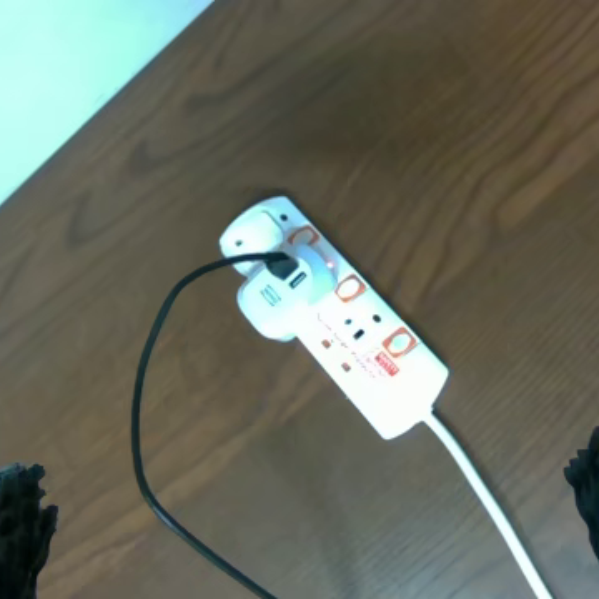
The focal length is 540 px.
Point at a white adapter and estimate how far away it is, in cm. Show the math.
Position in the image: (311, 300)
Endpoints: (233, 222), (422, 420)
Apparent span = sqrt((422 - 233)**2 + (420 - 222)**2) = 274 px
Physical span ~ 20.8 cm
Distance from the camera = focal length * physical span / apparent span = 540 * 20.8 / 274 = 41.0 cm
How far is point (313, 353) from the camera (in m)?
0.40
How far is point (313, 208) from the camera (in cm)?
45.1
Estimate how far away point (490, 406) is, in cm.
38.2
